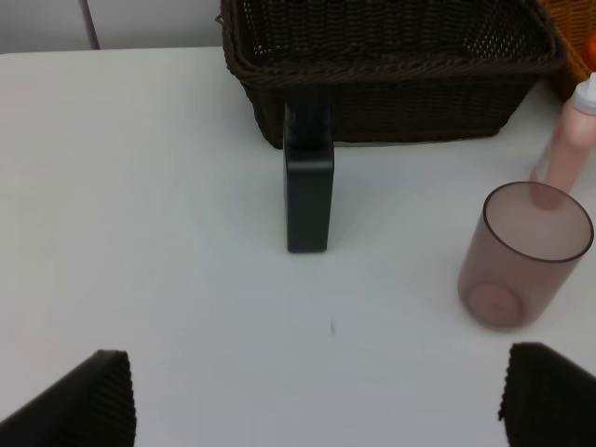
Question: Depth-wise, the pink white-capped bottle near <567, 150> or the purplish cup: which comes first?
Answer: the purplish cup

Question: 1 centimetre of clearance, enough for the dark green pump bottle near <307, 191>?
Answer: no

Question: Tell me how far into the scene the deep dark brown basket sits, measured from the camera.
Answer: 48.5 centimetres

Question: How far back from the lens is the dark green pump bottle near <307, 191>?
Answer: 40.2 centimetres

